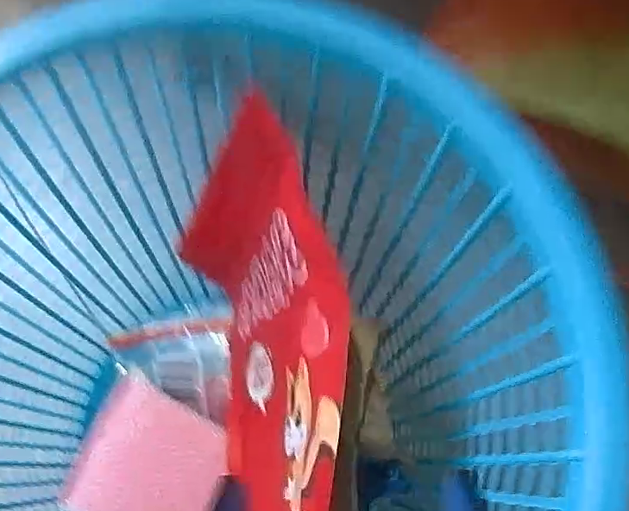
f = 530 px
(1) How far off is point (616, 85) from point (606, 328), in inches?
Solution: Around 8.1 in, point to point.
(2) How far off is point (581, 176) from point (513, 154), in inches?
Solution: Around 8.0 in, point to point.
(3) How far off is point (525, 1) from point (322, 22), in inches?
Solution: Around 7.2 in, point to point.
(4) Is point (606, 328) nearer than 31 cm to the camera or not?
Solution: Yes.
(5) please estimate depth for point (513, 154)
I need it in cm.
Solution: Close to 15.1 cm.
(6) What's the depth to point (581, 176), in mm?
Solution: Its depth is about 318 mm.
